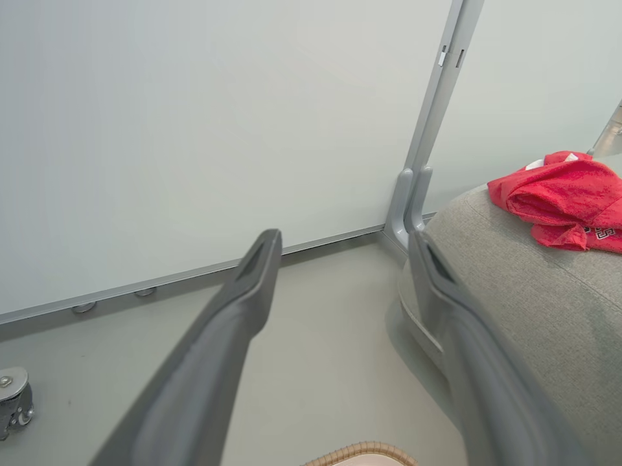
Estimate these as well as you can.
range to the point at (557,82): 79.3 cm
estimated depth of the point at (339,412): 50.4 cm
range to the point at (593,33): 73.8 cm
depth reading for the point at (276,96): 49.2 cm
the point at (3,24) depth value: 31.4 cm
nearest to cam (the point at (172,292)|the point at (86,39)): the point at (86,39)
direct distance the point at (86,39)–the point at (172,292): 45.8 cm
